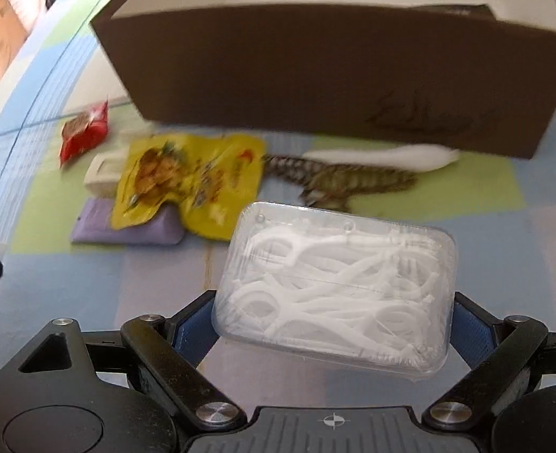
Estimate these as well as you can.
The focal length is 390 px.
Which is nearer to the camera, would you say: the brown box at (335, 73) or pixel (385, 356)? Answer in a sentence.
Of the brown box at (335, 73) and pixel (385, 356), the camera is closer to pixel (385, 356).
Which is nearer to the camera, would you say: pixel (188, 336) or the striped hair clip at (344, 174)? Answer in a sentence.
Of pixel (188, 336) and the striped hair clip at (344, 174), the camera is closer to pixel (188, 336).
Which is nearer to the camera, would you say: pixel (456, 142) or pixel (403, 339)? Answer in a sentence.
Of pixel (456, 142) and pixel (403, 339), the camera is closer to pixel (403, 339).
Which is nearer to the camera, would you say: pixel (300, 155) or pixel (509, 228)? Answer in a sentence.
Of pixel (300, 155) and pixel (509, 228), the camera is closer to pixel (509, 228).
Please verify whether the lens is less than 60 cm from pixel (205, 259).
Yes.
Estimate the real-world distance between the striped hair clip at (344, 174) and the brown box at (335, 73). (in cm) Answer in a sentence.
A string stretched from the striped hair clip at (344, 174) to the brown box at (335, 73) would measure 7 cm.
